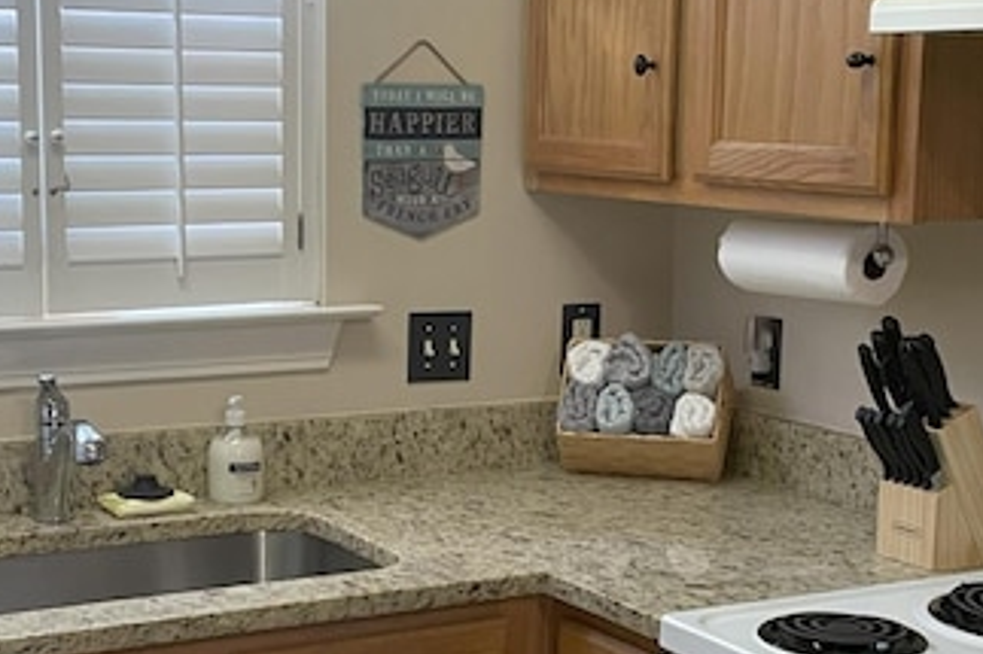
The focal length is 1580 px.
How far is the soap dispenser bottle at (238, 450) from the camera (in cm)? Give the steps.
Endpoints: (235, 395), (235, 506)
Actual size ~ 17.3 cm
Size in pixels = 506 - 395 = 111 px
Distance from the camera = focal length * actual size / size in pixels = 1580 * 17.3 / 111 = 246.3 cm
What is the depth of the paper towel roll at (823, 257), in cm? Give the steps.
Endpoints: (716, 257), (908, 269)
Actual size ~ 27.6 cm
Size in pixels = sqrt((908 - 716)**2 + (269 - 257)**2) = 192 px
Distance from the camera = focal length * actual size / size in pixels = 1580 * 27.6 / 192 = 227.1 cm
